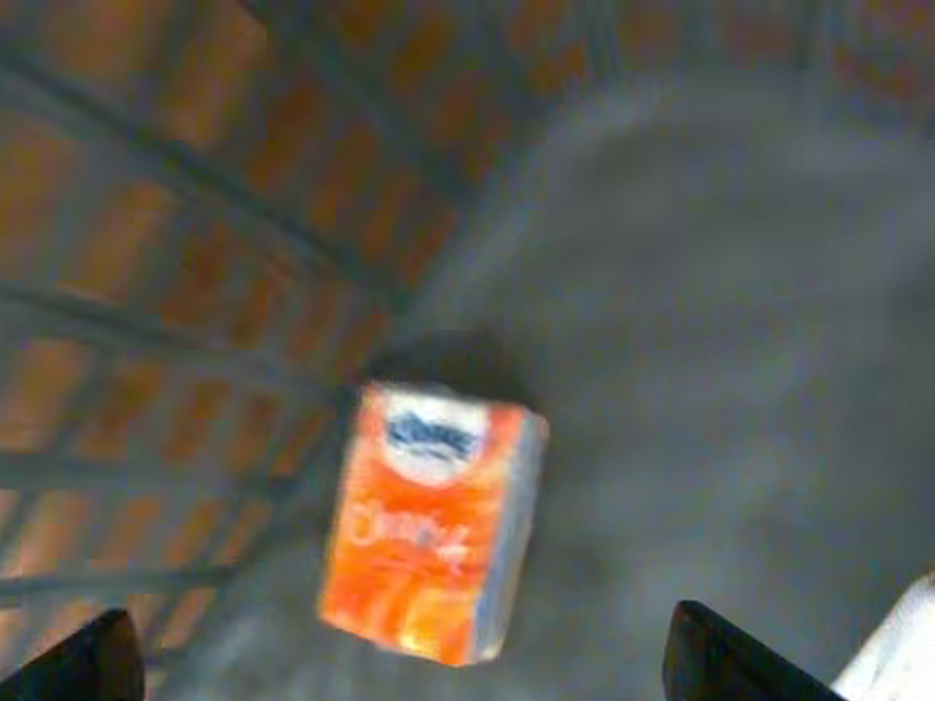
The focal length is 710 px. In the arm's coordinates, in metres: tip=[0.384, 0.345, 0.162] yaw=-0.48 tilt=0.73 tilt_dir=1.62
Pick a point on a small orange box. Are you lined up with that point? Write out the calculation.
Small orange box: pixel (438, 490)
Spot straight below the gripper: (578, 573)
Gap right in the picture: about -0.035 m
Gap up in the picture: about 0.024 m
Picture right, in the arm's axes = (cos(yaw), sin(yaw)) = (cos(-0.48), sin(-0.48)) = (0.887, -0.462)
Picture up, in the arm's axes = (-sin(yaw), cos(yaw)) = (0.462, 0.887)
Move = gap right * picture right + gap up * picture up = -0.035 * (0.887, -0.462) + 0.024 * (0.462, 0.887) = (-0.020, 0.037) m
New position = tip + move = (0.384, 0.345) + (-0.020, 0.037) = (0.364, 0.382) m
Distance to move = sqrt((-0.020)^2 + 0.037^2) = 0.042 m
Lined up (within 0.02 m)? 0.042 >= 0.02, so no
